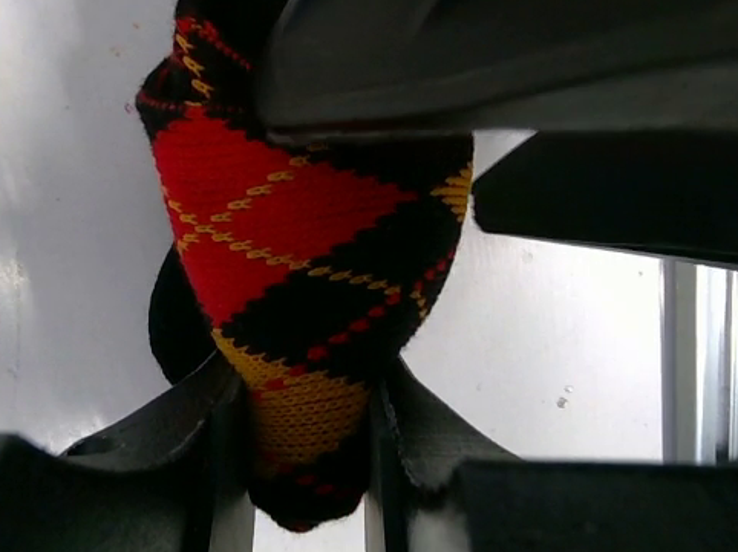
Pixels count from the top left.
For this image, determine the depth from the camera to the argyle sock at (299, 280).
Around 95 mm
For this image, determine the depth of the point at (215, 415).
Around 87 mm
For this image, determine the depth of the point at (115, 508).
Around 47 mm
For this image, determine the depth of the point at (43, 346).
Around 133 mm
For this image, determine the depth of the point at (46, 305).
Around 131 mm
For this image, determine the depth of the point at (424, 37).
Around 65 mm
